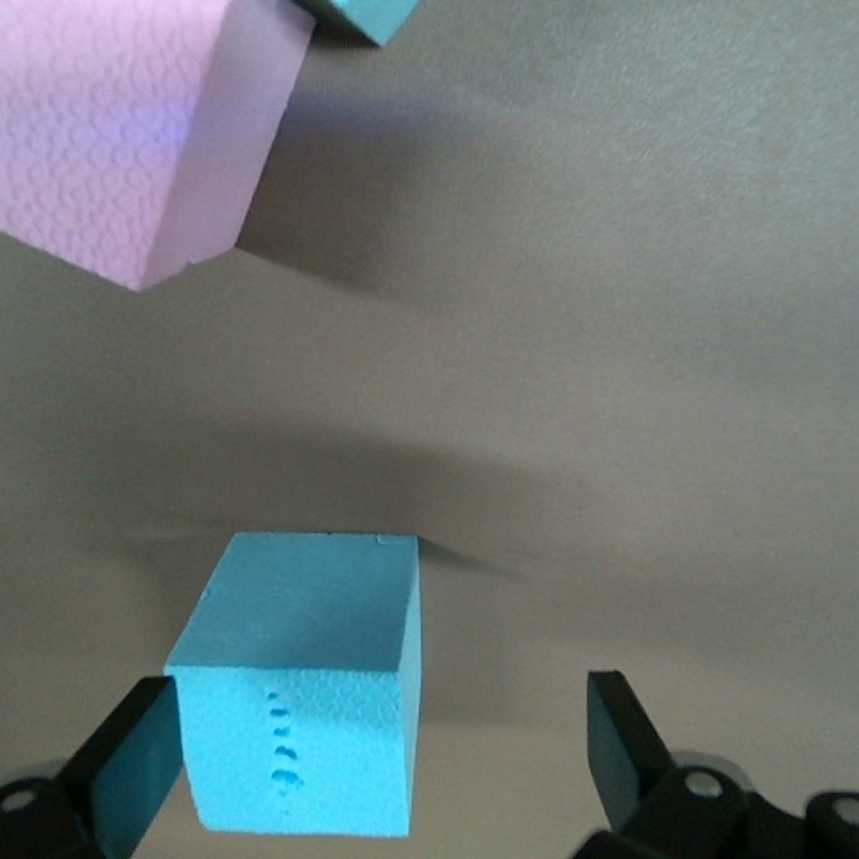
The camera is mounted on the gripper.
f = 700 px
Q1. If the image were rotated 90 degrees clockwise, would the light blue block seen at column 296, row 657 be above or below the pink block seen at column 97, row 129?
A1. Below

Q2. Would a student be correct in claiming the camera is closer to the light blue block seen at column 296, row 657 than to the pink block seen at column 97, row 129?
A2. No

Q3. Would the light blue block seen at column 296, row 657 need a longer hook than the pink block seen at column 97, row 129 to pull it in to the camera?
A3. Yes

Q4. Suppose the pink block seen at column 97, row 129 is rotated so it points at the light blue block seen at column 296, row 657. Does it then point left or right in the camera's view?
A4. Right

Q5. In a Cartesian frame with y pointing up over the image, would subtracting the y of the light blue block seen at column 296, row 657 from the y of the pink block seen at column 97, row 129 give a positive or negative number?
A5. Positive

